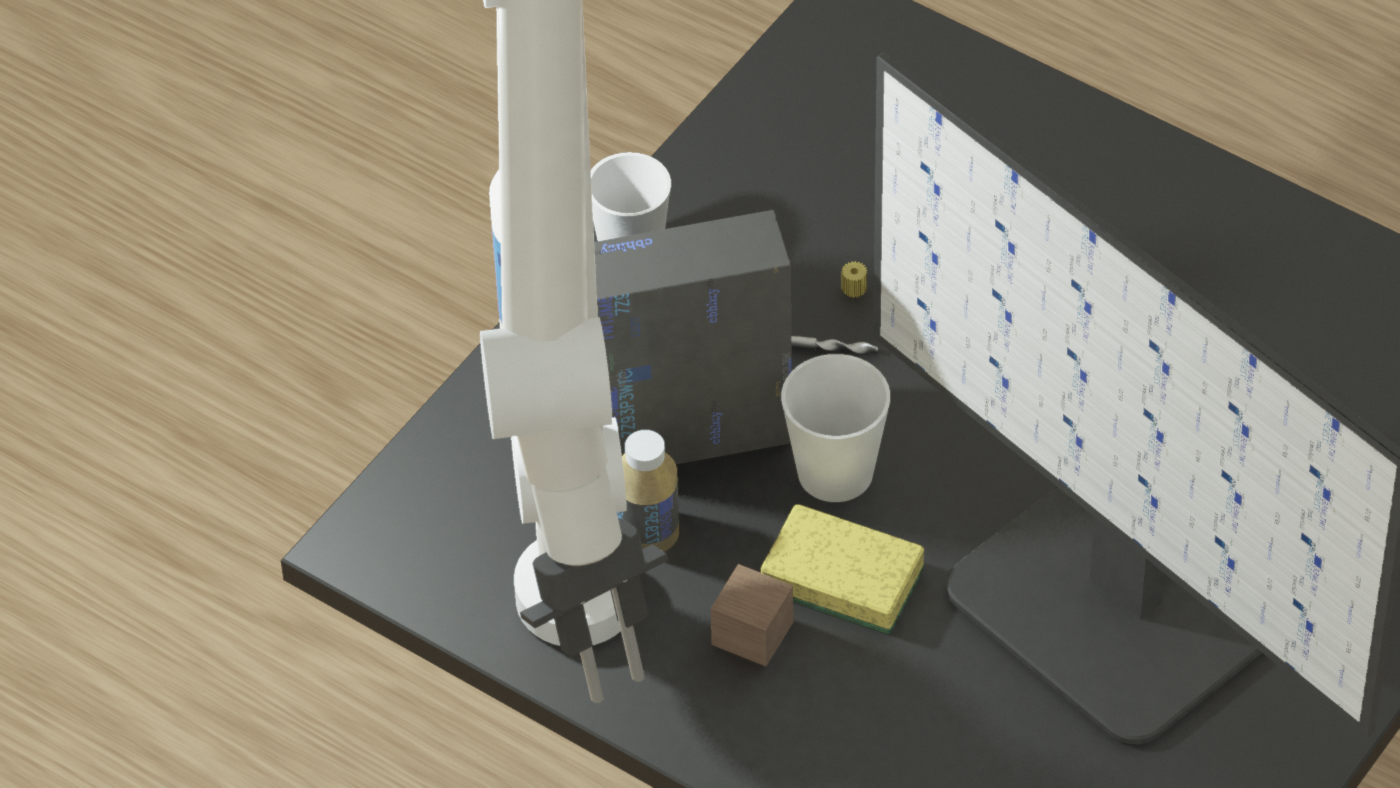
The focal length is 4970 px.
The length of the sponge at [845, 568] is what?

0.4ft.

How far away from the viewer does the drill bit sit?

13.2ft.

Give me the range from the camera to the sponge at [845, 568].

12.6ft.

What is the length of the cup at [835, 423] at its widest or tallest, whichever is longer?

0.4ft.

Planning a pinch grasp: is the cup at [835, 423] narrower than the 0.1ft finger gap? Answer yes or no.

No.

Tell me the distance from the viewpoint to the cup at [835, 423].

12.9ft.

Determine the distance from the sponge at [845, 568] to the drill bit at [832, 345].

0.8ft.

